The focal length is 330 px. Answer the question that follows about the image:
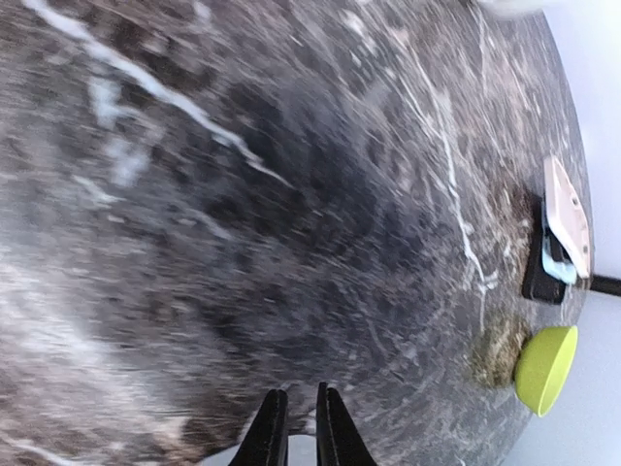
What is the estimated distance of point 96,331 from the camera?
111 mm

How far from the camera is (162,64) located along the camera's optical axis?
0.370ft

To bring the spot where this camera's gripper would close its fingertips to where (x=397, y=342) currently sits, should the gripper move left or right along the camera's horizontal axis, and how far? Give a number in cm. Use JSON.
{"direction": "right", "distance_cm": 5.9}

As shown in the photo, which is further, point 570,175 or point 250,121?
point 570,175

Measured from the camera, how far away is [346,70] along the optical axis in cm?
15.5

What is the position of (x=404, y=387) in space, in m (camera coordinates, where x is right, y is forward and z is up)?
(0.070, 0.205, -0.106)

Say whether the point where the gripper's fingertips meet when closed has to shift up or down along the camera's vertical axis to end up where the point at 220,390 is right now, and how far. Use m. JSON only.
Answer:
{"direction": "down", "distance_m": 0.021}

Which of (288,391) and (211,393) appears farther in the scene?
(288,391)

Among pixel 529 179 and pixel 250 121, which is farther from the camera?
pixel 529 179

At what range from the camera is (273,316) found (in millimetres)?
150

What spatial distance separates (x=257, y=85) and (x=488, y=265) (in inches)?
8.69

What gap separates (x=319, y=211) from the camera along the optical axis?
15.6 centimetres

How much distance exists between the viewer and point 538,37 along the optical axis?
281mm

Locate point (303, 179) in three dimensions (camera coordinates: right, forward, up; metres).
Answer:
(0.001, 0.150, 0.025)

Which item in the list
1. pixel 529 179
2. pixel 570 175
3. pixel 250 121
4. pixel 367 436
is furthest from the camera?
pixel 570 175

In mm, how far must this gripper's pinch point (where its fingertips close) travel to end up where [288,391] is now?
72

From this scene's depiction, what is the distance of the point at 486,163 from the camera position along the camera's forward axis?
22.5 centimetres

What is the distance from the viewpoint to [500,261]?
0.250 metres

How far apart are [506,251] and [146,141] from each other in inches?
11.17

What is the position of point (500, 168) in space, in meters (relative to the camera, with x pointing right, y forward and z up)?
(0.163, 0.236, 0.054)

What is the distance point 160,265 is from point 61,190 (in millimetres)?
49

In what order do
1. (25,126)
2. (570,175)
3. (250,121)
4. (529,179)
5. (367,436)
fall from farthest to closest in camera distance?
(570,175) → (529,179) → (367,436) → (250,121) → (25,126)

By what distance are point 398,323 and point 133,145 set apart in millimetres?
171

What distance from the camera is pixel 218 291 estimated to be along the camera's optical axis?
5.35 inches

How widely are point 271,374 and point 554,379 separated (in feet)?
1.281

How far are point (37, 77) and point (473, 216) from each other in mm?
265

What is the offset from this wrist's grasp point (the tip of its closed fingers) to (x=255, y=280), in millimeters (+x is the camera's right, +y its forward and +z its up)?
(-20, 50, 32)
